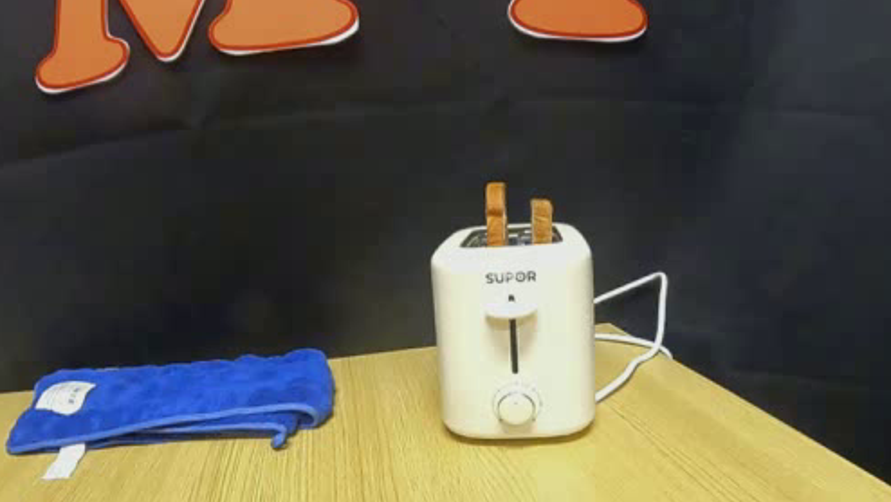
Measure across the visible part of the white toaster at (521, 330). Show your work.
Physical span ≈ 12.3 cm
Endpoints: (435, 333), (592, 328)
Span in pixels = √((592 - 435)² + (333 - 328)²) = 157 px
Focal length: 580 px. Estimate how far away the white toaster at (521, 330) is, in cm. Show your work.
Distance from the camera = focal length · physical span / span in pixels = 580 · 12.3 / 157 = 45.4 cm
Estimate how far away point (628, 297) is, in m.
0.713
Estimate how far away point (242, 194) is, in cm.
62.1
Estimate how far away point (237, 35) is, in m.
0.542
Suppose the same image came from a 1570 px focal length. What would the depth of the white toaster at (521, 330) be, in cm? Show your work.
Distance from the camera = focal length · physical span / span in pixels = 1570 · 12.3 / 157 = 123.0 cm
